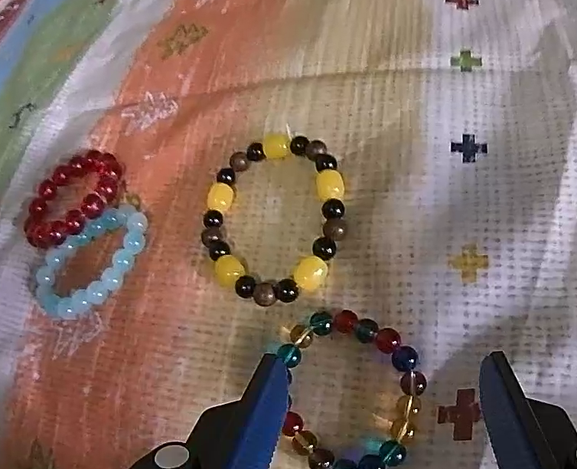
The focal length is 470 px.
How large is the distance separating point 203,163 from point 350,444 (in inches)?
6.26

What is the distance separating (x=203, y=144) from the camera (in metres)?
0.254

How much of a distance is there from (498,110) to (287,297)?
131 millimetres

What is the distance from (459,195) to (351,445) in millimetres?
111

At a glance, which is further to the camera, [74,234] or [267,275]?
[74,234]

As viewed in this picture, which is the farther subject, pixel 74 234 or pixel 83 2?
pixel 83 2

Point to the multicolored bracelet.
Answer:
(350, 396)

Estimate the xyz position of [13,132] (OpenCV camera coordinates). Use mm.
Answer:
(-231, -83, 334)

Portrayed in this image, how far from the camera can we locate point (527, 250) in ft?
0.546

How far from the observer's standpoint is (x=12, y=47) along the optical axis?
43.5 centimetres

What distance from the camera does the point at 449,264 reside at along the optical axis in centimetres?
17.6

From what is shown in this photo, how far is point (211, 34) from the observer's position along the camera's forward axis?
1.003ft

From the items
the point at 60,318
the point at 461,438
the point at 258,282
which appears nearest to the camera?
the point at 461,438

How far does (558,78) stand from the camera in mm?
198

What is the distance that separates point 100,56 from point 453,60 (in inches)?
10.81

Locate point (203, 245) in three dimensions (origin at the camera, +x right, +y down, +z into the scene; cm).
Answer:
(-4.0, 0.5, 22.0)

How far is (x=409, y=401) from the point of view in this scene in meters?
0.157

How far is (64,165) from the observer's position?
0.917 feet
